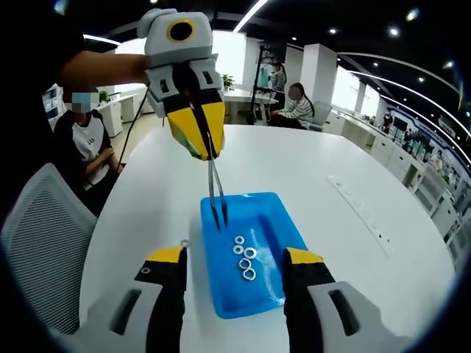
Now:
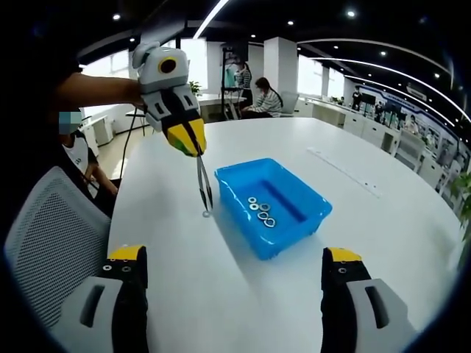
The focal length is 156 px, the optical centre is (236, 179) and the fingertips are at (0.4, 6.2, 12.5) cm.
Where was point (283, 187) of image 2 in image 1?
[280, 231]
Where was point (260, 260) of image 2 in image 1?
[222, 316]
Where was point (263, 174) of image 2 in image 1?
[263, 209]
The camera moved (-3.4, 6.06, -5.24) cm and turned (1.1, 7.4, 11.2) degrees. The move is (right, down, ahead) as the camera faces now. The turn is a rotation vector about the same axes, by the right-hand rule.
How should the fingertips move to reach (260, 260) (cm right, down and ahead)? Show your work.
Match in image 1: (222, 316)
Lens distortion: too large to triangulate
Depth by eye ≈ 18.4 cm
Right of the camera ≈ 3.2 cm
Down from the camera ≈ 10.7 cm
From the fingertips = (right, down, depth) - fingertips = (3.2, 10.7, 18.4) - (0.4, 6.2, 12.5) = (2.8, 4.5, 5.9) cm
Between the fingers? no
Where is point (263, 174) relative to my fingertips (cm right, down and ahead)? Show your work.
Match in image 1: (263, 209)
Lens distortion: small
Without the rotation = (263, 209) rotated by (-1.1, -7.4, -11.2) degrees = (248, 208)
Disparity in y = 208 - 174 = 34 px
Pixels from centre = 208 - 179 = 29 px
Depth = (focal length · move down - pixels from centre · move ahead) / disparity = (156 · 6.06 - 29 · (-5.24)) / 34 = (945.36 - (-151.96)) / 34 = 1097.32 / 34 = 32.3 cm
Right of the camera = (x - centre x) · depth / focal length = (263 - 236) · 32.3 / 156 = 5.6 cm
Down from the camera = (y - centre y) · depth / focal length = (174 - 179) · 32.3 / 156 = -1.0 cm
From the fingertips = (right, down, depth) - fingertips = (5.6, -1.0, 32.3) - (0.4, 6.2, 12.5) = (5.2, -7.2, 19.8) cm
Between the fingers? no
